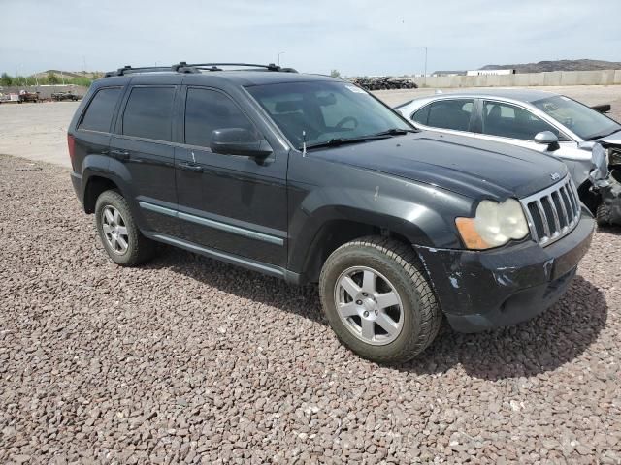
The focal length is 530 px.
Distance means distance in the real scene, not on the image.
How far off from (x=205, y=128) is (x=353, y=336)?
1950mm

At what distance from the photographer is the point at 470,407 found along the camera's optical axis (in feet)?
9.55

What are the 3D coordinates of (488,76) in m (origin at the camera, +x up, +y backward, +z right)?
(17.90, -60.38, 20.33)

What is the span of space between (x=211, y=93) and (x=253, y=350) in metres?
1.96

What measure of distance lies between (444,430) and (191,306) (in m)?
2.28

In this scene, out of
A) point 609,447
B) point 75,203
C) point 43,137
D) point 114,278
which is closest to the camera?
point 609,447

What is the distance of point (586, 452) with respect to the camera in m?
2.53

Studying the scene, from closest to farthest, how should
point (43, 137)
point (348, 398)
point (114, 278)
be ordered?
point (348, 398) < point (114, 278) < point (43, 137)

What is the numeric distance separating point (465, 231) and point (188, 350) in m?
1.99

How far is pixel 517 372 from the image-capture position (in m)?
3.20

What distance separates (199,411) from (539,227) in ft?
7.28

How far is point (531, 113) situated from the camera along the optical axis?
6.08 m

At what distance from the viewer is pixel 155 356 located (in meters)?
3.51

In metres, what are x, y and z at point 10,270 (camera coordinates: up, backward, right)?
(-0.37, -5.16, -2.93)

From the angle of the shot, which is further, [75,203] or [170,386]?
[75,203]

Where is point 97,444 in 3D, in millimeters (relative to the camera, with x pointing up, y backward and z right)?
(-1085, -2705, -1090)

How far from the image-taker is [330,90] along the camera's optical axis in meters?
4.35

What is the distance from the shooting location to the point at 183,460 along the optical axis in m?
2.58

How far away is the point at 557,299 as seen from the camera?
3.28 m

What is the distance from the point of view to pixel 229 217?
12.8 ft

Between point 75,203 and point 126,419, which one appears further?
point 75,203

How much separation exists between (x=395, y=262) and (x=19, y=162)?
12.2 meters
